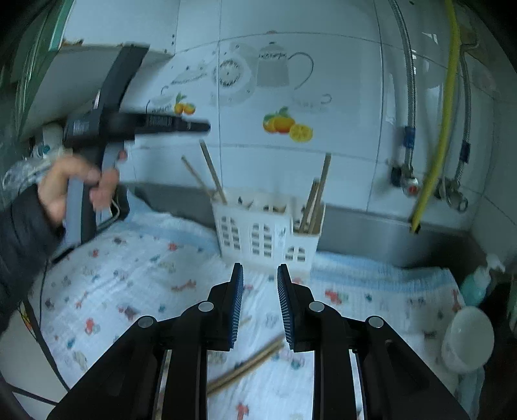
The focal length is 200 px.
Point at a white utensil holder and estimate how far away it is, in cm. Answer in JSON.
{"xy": [255, 225], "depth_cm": 32.9}
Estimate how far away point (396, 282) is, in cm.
33.4
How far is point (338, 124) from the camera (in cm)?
31.9
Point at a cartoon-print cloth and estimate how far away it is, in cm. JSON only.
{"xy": [155, 264], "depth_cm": 39.5}
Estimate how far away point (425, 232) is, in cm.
32.1
